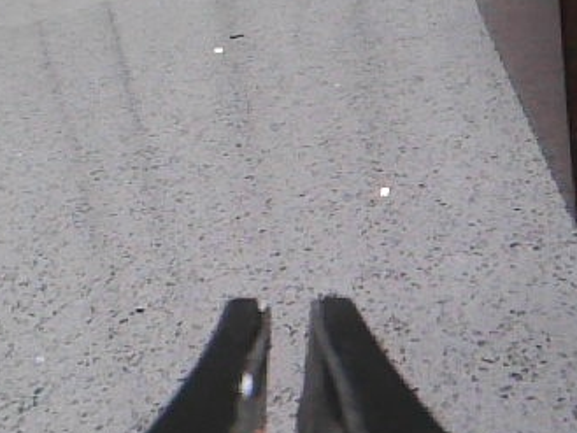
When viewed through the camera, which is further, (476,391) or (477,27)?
(477,27)

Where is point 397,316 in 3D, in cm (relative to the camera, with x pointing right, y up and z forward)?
(3.3, -3.0, 26.9)

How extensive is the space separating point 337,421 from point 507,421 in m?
0.151

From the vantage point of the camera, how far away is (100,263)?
0.331m

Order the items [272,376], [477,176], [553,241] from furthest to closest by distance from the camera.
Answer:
[477,176]
[553,241]
[272,376]

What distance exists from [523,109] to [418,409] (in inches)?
11.85

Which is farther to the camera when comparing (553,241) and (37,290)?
(37,290)

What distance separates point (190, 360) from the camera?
0.271 metres

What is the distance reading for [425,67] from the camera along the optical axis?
43.9 centimetres

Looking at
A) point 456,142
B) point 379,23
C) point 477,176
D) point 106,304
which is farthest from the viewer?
point 379,23

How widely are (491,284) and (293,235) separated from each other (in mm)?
79

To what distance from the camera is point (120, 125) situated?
0.452m

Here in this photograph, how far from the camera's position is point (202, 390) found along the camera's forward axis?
90 mm

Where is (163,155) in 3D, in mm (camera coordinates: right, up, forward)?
(-59, 29, 407)

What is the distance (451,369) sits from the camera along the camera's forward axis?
24.4 centimetres

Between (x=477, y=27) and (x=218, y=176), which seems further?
(x=477, y=27)

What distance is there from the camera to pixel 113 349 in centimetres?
28.3

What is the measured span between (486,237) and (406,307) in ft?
0.142

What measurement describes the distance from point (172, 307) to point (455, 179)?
0.385 ft

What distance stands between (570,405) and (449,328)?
44 mm

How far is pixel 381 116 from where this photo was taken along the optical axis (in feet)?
1.300

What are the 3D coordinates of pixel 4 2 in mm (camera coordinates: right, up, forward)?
(-252, 189, 750)

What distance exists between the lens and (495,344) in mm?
250
